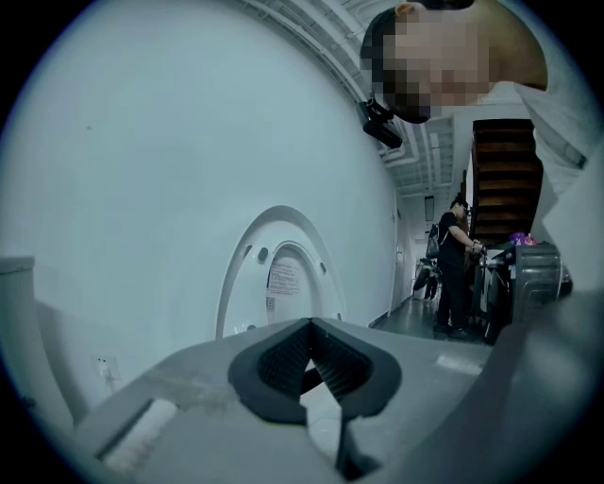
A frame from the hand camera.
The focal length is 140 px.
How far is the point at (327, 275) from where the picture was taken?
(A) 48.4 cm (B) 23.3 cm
(A)
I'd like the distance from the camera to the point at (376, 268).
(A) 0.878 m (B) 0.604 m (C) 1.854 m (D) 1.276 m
(D)
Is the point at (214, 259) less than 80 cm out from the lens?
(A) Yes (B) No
(A)
